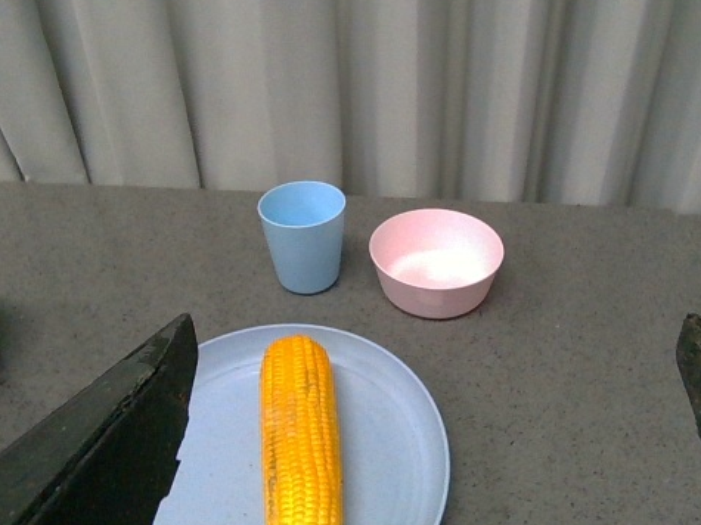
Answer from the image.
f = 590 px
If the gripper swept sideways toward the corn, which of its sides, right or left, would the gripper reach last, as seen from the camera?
left

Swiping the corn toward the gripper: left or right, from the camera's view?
right

